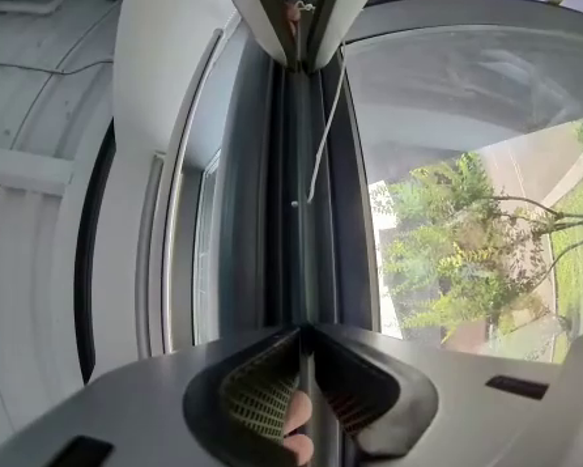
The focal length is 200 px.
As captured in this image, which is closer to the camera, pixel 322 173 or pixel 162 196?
pixel 322 173

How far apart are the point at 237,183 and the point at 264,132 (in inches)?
1.76

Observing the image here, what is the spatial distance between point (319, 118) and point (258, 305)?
14.1 cm

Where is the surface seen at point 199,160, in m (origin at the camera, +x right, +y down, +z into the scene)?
(-0.356, -0.276, 0.704)

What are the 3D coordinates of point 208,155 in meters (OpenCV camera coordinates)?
(-0.306, -0.282, 0.673)

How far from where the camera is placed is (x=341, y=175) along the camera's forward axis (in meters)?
0.133

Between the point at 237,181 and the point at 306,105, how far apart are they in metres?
0.080

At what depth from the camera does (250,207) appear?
0.131 m

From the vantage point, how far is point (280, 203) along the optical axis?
13.1 cm

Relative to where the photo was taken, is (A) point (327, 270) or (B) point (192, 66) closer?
(A) point (327, 270)

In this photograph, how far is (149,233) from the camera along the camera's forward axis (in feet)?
2.097

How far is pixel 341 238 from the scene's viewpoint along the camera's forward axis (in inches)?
5.03

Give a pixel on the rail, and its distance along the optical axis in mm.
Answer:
[296, 206], 127 mm

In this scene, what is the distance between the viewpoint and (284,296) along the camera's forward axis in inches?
4.80

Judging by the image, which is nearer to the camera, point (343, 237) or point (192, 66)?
point (343, 237)

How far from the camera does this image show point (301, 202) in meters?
0.126

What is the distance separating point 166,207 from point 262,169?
0.132 metres

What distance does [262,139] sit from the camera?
0.138 metres

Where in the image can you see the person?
(298, 416)
